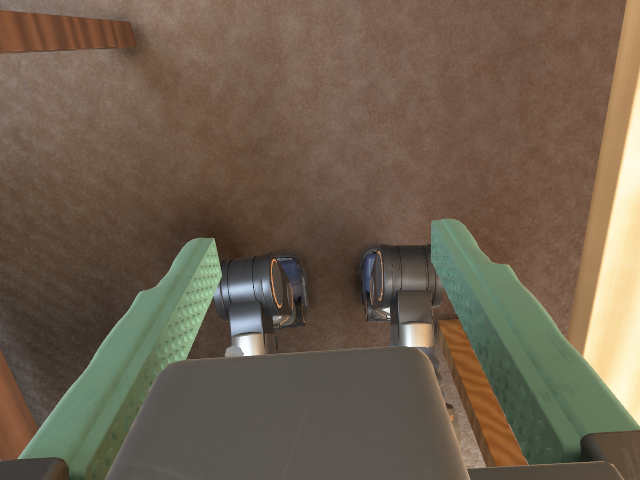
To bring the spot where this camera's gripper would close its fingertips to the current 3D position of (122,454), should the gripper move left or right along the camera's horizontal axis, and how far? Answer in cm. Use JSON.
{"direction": "left", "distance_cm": 1.9}

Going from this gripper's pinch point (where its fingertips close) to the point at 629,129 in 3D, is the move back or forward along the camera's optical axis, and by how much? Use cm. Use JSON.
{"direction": "forward", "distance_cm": 15.0}

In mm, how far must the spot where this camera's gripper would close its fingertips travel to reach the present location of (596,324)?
335

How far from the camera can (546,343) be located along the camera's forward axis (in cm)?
9.5

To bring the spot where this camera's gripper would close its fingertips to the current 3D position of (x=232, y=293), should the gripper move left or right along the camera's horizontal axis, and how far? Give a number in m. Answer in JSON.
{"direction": "left", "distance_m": 0.150}

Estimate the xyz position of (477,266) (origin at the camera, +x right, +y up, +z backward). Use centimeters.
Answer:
(4.5, -0.8, -12.7)

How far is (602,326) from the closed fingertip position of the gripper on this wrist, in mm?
340

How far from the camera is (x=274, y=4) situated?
942 millimetres

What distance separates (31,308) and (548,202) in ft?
4.752

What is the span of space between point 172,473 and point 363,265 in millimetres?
1147

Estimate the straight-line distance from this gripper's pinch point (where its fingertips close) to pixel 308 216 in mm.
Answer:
977

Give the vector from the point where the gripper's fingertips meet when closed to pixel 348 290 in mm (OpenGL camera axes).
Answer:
(78, -138, -1065)

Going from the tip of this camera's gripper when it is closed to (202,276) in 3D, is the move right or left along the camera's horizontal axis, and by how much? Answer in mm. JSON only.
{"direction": "left", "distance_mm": 41}

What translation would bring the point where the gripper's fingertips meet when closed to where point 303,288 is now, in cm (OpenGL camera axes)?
(-4.6, -12.7, -101.9)

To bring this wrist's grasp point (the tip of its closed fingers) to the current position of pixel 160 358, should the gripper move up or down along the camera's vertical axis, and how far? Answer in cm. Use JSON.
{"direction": "down", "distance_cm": 2.7}

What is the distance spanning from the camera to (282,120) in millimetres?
1043

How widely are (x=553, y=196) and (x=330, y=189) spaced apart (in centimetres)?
56.4

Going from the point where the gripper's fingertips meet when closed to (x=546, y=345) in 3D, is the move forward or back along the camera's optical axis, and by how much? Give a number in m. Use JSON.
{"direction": "back", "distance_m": 0.074}

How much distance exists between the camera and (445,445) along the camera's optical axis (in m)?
0.037

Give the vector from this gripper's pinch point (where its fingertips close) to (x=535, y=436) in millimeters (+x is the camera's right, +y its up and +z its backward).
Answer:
(40, -34, 85)
